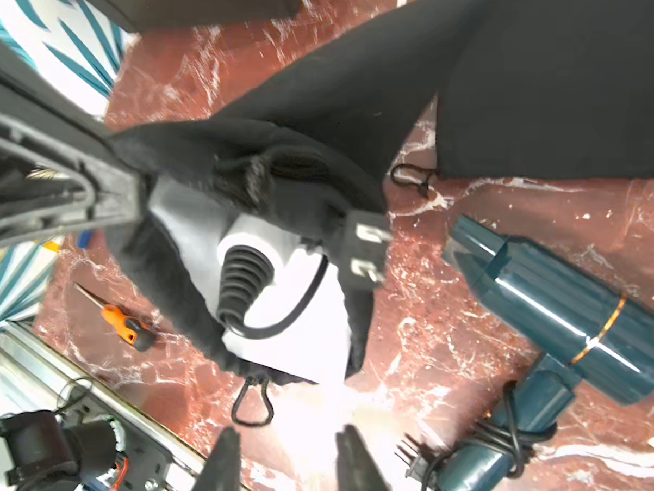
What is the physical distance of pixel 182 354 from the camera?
18.00 inches

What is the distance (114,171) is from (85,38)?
70.1 cm

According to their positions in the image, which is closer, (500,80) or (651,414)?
(651,414)

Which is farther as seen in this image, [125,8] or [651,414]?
[125,8]

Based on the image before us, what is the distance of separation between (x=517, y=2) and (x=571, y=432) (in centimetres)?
37.2

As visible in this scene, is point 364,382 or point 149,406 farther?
point 149,406

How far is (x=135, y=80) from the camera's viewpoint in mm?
573

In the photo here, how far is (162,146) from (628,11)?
1.418 ft

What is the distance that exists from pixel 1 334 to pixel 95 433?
33.9 cm

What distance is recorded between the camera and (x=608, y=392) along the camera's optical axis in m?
0.284

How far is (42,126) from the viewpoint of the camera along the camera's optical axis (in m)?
0.084

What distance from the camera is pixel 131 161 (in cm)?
9.3

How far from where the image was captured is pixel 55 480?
35.0 cm

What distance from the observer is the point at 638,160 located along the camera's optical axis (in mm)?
326

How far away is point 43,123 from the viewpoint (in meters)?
0.084

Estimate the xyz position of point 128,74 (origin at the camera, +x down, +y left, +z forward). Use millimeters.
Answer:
(-271, 340, 581)

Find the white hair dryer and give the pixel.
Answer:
(281, 305)

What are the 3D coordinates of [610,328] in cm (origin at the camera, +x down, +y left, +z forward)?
(5.1, -18.7, 27.1)

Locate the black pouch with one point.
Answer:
[337,83]
